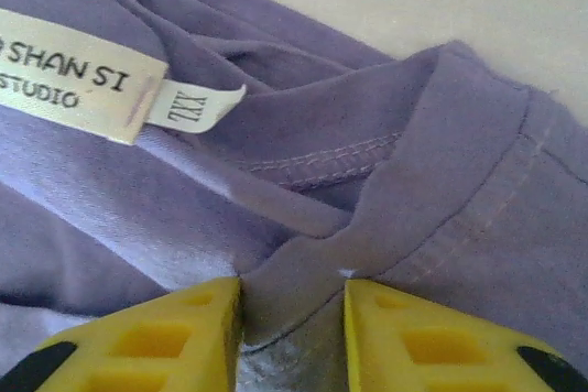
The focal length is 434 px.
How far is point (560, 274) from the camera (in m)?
0.086
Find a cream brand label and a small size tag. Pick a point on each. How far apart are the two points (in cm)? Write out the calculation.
Cream brand label: pixel (54, 66), depth ≈ 7.5 cm
Small size tag: pixel (197, 105), depth ≈ 8.1 cm
Offset in the image plane ≈ 2.5 cm
Depth offset = 8.1 - 7.5 = 0.6 cm
Total distance = √(offset in the image plane² + depth offset²) = √(2.5² + 0.6²) = 2.6 cm
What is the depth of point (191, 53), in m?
0.090
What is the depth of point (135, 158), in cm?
8.6
